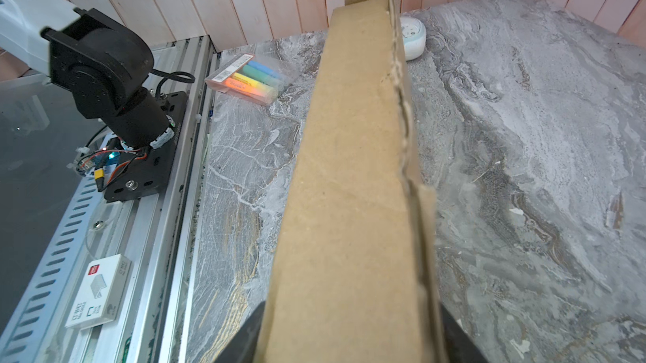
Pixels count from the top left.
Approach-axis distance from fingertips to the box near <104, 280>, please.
About 11.6 cm.

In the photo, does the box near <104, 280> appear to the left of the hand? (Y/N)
Y

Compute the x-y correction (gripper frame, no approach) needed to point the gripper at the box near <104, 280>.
Left: 22.5 cm, down: 11.8 cm.

